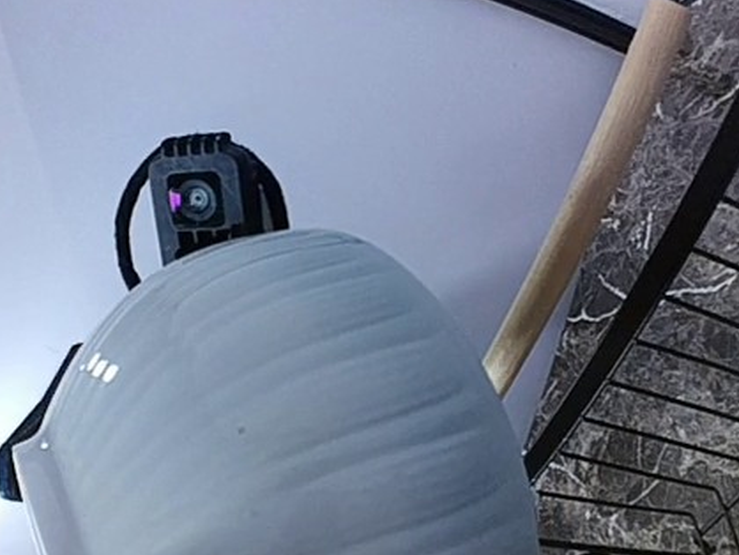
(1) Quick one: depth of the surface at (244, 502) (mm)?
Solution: roughly 73 mm
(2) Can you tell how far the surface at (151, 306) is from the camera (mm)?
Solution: roughly 93 mm
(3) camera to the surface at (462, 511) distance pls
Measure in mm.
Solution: roughly 78 mm
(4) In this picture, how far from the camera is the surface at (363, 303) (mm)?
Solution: roughly 92 mm
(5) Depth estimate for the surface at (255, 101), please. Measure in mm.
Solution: roughly 682 mm
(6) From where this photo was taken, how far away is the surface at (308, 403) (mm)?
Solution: roughly 79 mm
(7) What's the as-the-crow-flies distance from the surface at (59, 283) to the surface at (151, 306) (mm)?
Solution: roughly 666 mm
